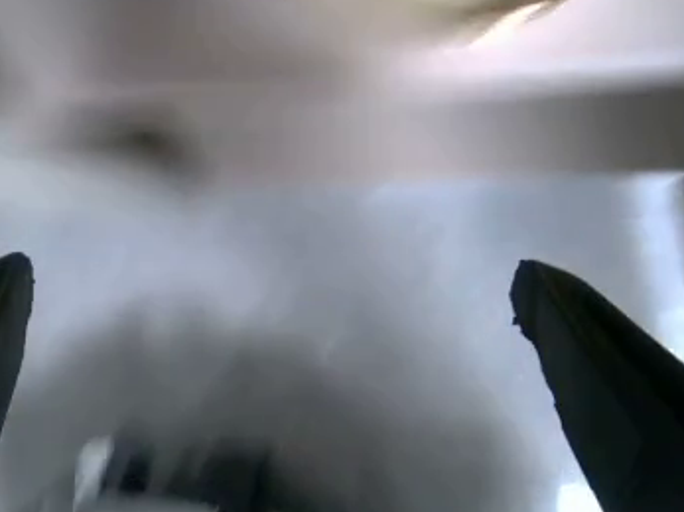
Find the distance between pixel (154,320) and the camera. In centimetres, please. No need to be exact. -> 73 cm.
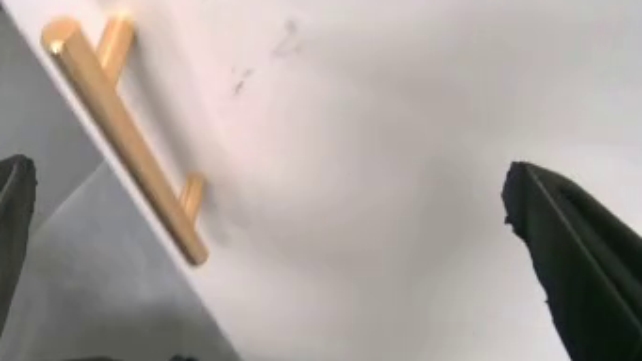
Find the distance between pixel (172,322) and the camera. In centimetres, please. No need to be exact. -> 86 cm.
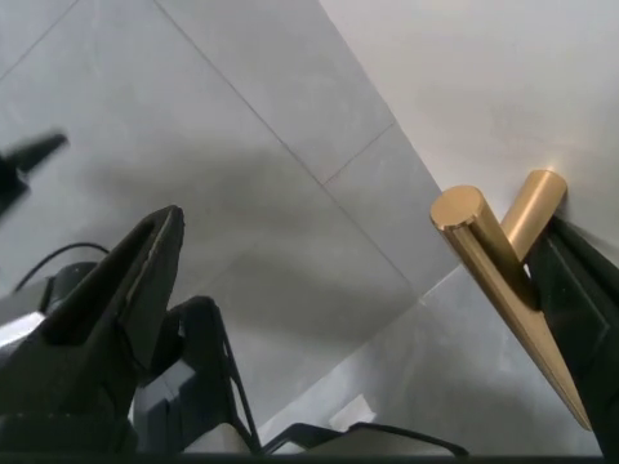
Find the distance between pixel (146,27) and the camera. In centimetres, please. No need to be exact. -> 49 cm.
